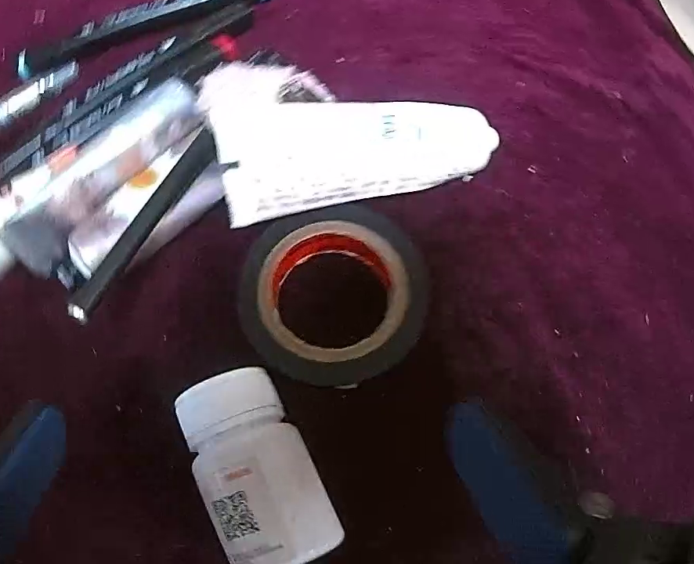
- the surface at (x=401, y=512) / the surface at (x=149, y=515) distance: 8.4 centimeters
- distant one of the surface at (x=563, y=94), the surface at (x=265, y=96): The surface at (x=563, y=94)
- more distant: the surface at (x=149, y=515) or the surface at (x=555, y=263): The surface at (x=555, y=263)
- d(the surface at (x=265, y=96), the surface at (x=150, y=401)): 11.3 centimeters
